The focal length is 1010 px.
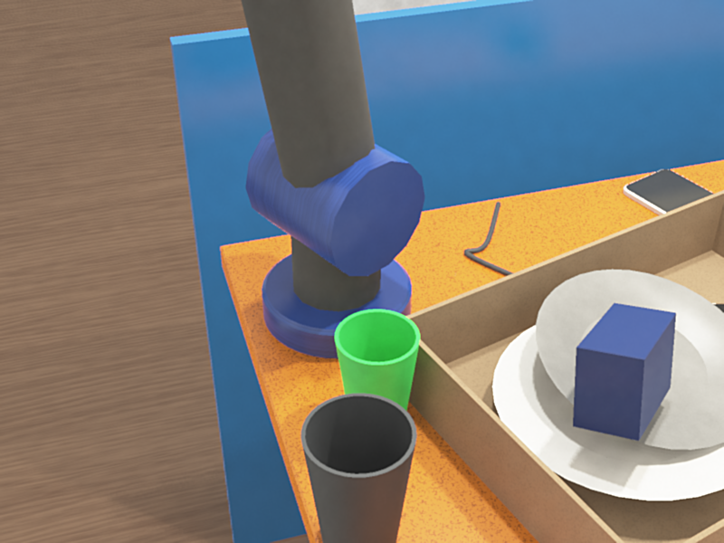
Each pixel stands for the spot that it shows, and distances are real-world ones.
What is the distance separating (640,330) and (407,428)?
0.198 metres

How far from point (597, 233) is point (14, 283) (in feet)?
4.854

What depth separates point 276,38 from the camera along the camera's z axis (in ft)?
2.471

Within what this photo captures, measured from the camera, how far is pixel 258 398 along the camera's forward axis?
143.2 cm

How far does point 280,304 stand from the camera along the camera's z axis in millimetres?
941

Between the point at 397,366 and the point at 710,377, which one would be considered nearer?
the point at 397,366

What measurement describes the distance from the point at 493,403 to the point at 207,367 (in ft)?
3.793

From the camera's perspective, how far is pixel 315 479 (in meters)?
0.692

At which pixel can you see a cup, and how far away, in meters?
(358,449), 0.754 meters

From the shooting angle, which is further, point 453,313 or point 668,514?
point 453,313

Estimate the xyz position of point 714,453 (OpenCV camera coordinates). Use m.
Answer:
(0.277, 0.143, 0.792)

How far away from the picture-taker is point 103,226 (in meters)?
2.349

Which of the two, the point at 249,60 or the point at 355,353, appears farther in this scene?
the point at 249,60

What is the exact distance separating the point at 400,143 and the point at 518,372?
0.463m

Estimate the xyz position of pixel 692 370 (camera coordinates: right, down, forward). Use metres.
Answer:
(0.282, 0.085, 0.860)

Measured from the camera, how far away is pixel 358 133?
2.720ft

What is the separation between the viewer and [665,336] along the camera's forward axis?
2.533ft

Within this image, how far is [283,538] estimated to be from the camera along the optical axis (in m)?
1.625

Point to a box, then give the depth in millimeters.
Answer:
(623, 370), 729 millimeters
